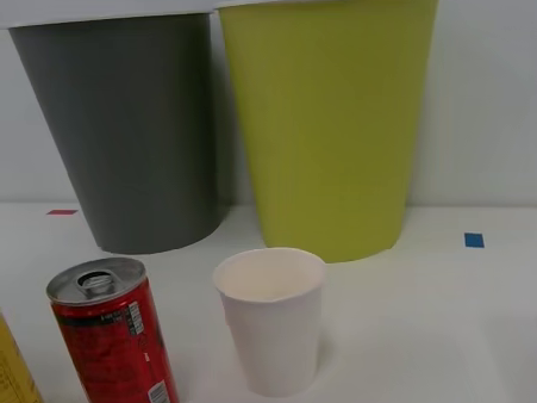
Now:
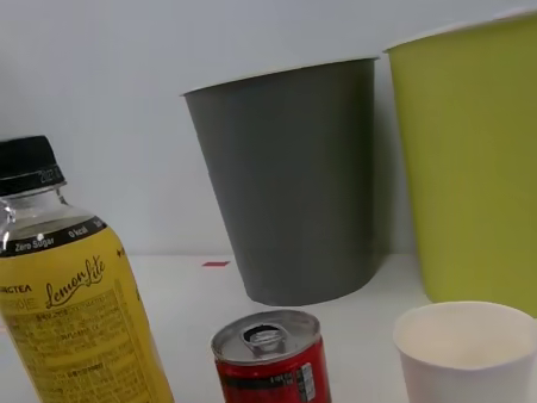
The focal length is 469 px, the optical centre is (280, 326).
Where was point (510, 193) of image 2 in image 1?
[324, 154]
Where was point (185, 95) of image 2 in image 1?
[9, 30]
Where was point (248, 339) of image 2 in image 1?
[81, 284]
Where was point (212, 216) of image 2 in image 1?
[55, 160]
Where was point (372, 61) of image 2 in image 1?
[206, 15]
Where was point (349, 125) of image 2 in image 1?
[186, 79]
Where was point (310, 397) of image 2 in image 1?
[138, 331]
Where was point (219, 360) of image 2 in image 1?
[54, 303]
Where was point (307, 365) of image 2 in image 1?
[134, 303]
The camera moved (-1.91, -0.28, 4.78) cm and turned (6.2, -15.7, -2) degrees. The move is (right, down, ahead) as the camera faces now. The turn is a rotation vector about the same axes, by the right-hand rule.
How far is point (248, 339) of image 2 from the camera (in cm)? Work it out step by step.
In image 1: (81, 284)
Lens distortion: small
Corrected for the turn = (81, 284) rotated by (-6.2, 15.7, 2) degrees = (221, 332)
Parallax in x = 221 − 248 = -27 px
Pixels from centre = 221 − 280 = -59 px
Depth = (focal length × move right − pixels from centre × move ahead) ÷ parallax = (469 × (-1.91) − (-59) × 4.78) ÷ (-27) = (-895.79 − (-282.02)) ÷ (-27) = -613.77 ÷ (-27) = 22.7 cm
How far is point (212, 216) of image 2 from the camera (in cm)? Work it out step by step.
In image 1: (55, 160)
Lens distortion: small
Corrected for the turn = (55, 160) rotated by (-6.2, 15.7, 2) degrees = (207, 222)
Parallax in y = 222 − 216 = 6 px, too small to triangulate
Depth ≈ 73.8 cm
